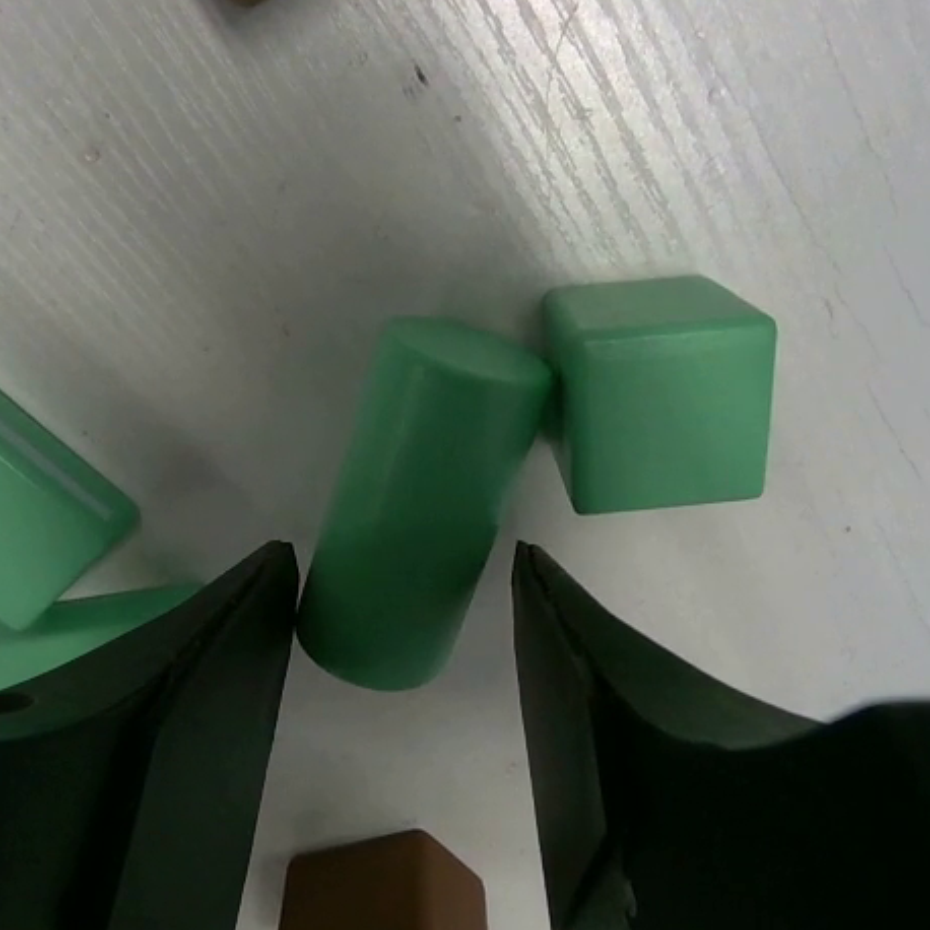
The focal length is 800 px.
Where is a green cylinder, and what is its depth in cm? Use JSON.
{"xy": [421, 502], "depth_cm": 12.3}
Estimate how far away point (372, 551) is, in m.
0.128
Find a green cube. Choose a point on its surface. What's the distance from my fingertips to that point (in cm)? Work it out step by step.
Where the fingertips would meet: at (403, 561), depth ≈ 14.9 cm
Green cube: at (660, 390), depth ≈ 11.5 cm
Forward = object depth - fingertip depth = 11.5 - 14.9 = -3.4 cm
Right of the fingertips ≈ 3.9 cm
Down from the fingertips ≈ -2.8 cm
Straight-line distance = √(forward² + right² + down²) = √((-3.4)² + 3.9² + (-2.8)²) = 5.9 cm
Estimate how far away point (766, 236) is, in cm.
13.5
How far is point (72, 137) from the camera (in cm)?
12.6
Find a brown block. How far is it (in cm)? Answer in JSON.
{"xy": [382, 898], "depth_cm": 17.7}
